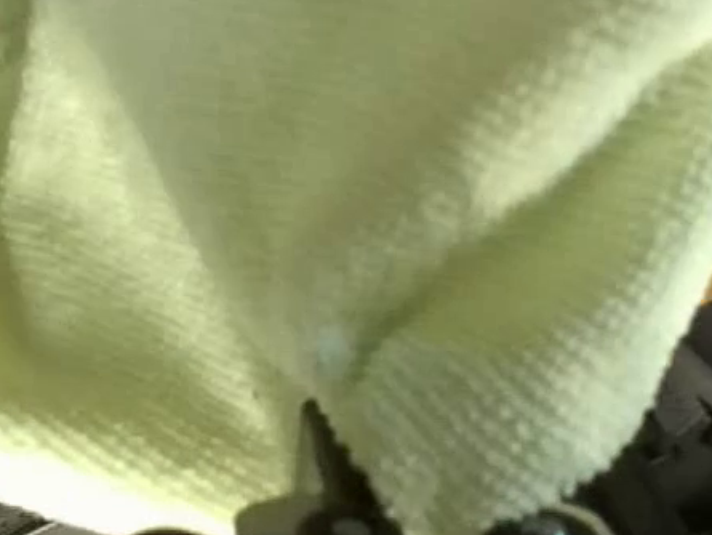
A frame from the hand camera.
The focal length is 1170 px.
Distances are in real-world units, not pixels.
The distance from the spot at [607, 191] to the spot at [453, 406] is 3.2 cm.
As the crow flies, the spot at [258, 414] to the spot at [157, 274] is 2.6 cm.
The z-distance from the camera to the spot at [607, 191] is 14.6 cm.
